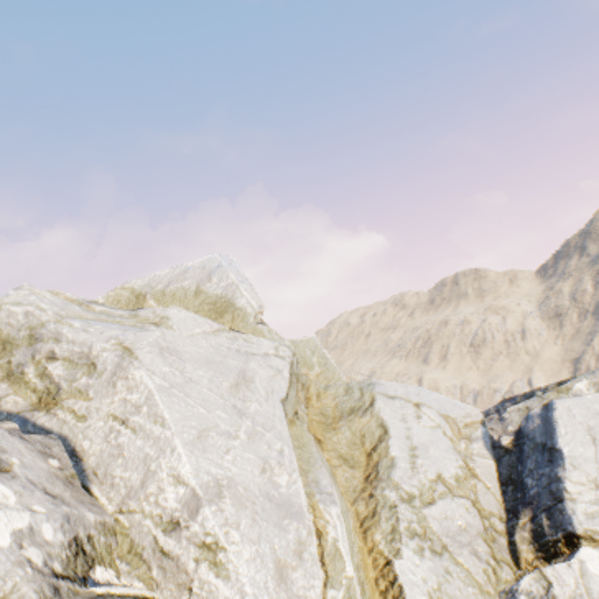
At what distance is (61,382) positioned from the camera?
9713mm

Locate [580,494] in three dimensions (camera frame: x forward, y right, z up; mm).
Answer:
(10715, 4821, -3359)

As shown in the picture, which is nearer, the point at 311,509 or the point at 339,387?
the point at 311,509

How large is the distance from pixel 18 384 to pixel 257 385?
4741mm

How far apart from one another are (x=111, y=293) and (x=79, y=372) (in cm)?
441

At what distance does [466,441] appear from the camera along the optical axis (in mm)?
13699

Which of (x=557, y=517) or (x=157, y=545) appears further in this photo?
(x=557, y=517)

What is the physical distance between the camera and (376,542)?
997cm

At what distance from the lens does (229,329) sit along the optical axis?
1231 centimetres

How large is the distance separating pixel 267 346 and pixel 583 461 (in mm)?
6401

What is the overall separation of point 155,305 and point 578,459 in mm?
9631

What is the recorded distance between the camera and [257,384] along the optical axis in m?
11.1

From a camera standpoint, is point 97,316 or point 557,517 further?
point 97,316

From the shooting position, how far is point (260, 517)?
831 centimetres

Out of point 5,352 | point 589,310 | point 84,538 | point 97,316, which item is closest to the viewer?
point 84,538

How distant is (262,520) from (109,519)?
2.27 metres

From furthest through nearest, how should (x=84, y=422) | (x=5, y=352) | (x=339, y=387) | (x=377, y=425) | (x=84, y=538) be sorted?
(x=339, y=387) > (x=377, y=425) > (x=5, y=352) > (x=84, y=422) > (x=84, y=538)

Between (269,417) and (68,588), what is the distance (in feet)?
14.9

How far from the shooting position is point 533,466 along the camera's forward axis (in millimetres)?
12155

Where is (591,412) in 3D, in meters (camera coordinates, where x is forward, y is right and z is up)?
(11.96, 5.71, -2.16)

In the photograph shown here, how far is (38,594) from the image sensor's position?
6392 millimetres

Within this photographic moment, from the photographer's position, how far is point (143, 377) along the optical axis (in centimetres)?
935

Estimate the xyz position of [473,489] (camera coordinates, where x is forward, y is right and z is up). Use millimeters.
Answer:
(12120, 3418, -3825)
